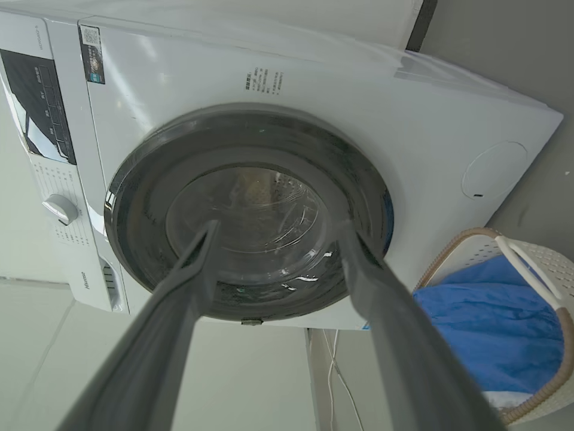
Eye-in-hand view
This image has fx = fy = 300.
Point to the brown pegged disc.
No brown pegged disc in this image.
